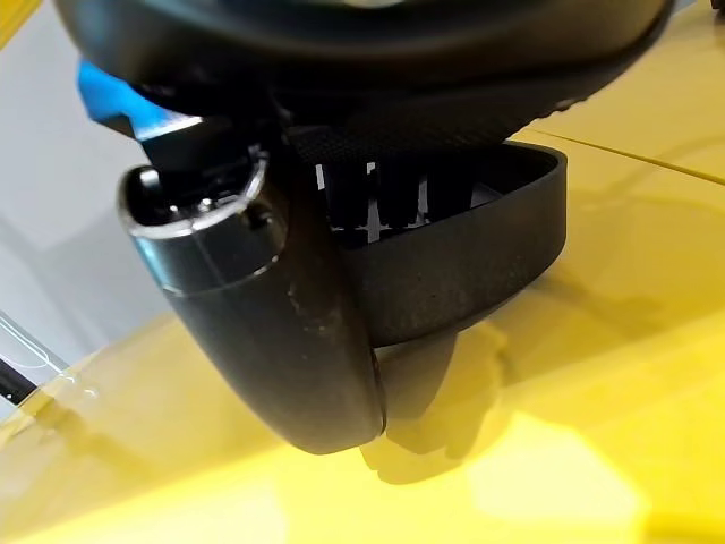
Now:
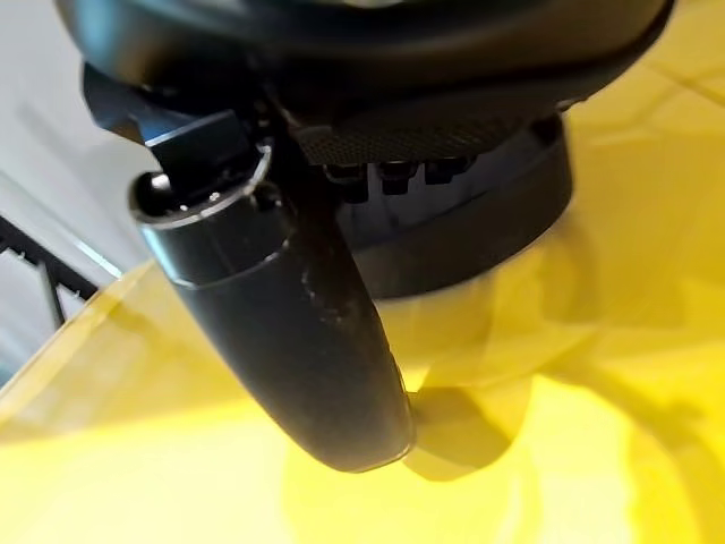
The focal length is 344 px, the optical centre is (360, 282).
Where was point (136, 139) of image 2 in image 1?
on the gripper
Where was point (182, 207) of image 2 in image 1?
on the gripper
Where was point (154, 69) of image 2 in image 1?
on the gripper
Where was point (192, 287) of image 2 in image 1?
on the gripper
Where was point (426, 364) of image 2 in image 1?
hidden
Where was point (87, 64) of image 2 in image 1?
on the gripper
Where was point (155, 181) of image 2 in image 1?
on the gripper
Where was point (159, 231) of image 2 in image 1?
on the gripper
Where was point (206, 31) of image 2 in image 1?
on the gripper
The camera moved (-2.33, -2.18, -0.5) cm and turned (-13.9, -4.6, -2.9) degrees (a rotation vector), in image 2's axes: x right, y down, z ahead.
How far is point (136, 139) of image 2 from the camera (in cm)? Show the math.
In image 1: it moves with the camera, so can't triangulate
Depth ≈ 5.7 cm
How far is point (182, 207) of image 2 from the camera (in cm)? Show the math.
In image 1: it moves with the camera, so can't triangulate
Depth ≈ 6.0 cm
